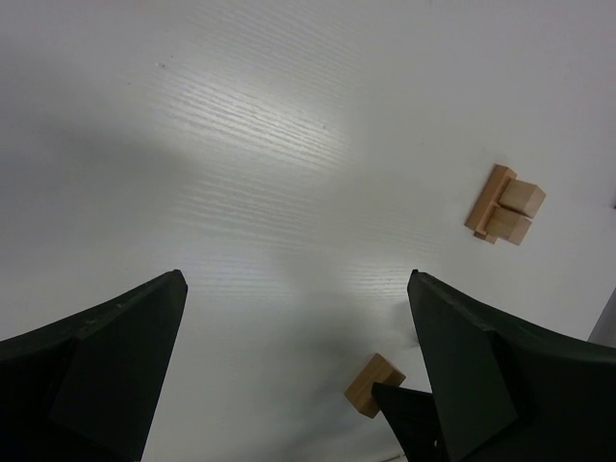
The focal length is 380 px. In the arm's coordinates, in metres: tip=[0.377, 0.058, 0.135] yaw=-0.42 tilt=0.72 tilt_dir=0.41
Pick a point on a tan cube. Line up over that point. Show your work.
Tan cube: pixel (379, 371)
Where the gripper would land: (202, 200)
Error right in the image ≈ 0.168 m
Error up in the image ≈ -0.217 m
Image right, in the arm's axes = (cos(yaw), sin(yaw)) = (cos(-0.42), sin(-0.42)) = (0.913, -0.408)
Image up, in the arm's axes = (-sin(yaw), cos(yaw)) = (0.408, 0.913)
Move = error right * image right + error up * image up = 0.168 * (0.913, -0.408) + (-0.217) * (0.408, 0.913) = (0.065, -0.267) m
Goal = tip + move = (0.377, 0.058) + (0.065, -0.267) = (0.442, -0.209) m
Distance to move = sqrt(0.065^2 + (-0.267)^2) = 0.275 m
Lined up before the move (within 0.02 m)? 0.275 >= 0.02, so no
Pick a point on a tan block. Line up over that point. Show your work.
Tan block: pixel (507, 225)
Where the gripper would land: (202, 200)
Error right in the image ≈ 0.310 m
Error up in the image ≈ -0.067 m
Image right, in the arm's axes = (cos(yaw), sin(yaw)) = (cos(-0.42), sin(-0.42)) = (0.913, -0.408)
Image up, in the arm's axes = (-sin(yaw), cos(yaw)) = (0.408, 0.913)
Move = error right * image right + error up * image up = 0.310 * (0.913, -0.408) + (-0.067) * (0.408, 0.913) = (0.256, -0.188) m
Goal = tip + move = (0.377, 0.058) + (0.256, -0.188) = (0.633, -0.130) m
Distance to move = sqrt(0.256^2 + (-0.188)^2) = 0.318 m
Lined up before the move (within 0.02 m)? 0.318 >= 0.02, so no
